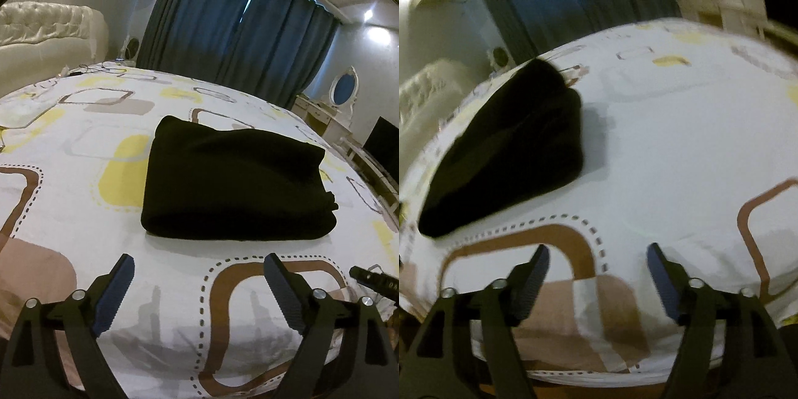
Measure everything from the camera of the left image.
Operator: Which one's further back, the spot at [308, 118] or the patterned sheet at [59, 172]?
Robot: spot at [308, 118]
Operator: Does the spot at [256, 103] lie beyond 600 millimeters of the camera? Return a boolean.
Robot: True
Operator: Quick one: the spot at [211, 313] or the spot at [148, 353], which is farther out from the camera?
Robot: spot at [211, 313]
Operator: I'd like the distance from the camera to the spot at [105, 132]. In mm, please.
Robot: 335
